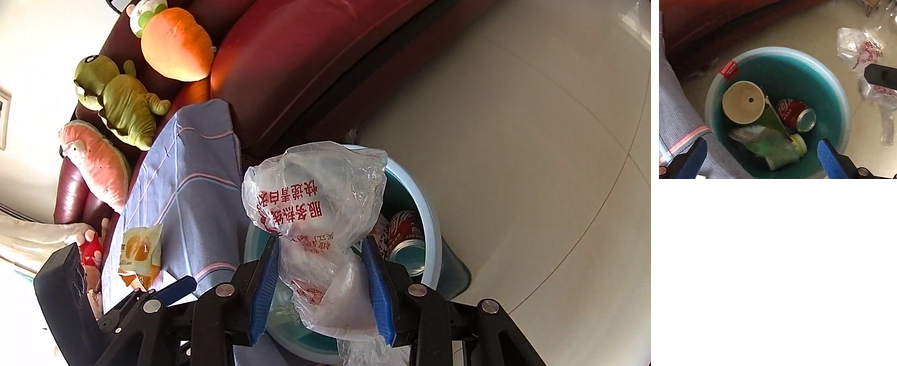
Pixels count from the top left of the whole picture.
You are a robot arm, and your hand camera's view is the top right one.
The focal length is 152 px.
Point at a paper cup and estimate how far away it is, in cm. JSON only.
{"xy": [744, 102], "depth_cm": 25.9}
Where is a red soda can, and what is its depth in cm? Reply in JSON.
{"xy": [796, 113], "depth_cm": 32.4}
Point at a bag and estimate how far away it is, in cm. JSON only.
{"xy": [863, 51], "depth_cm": 11.2}
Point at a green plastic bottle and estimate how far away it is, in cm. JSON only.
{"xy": [773, 145], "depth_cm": 27.9}
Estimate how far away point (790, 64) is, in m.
0.279
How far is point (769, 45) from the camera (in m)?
0.804
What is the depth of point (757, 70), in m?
0.287
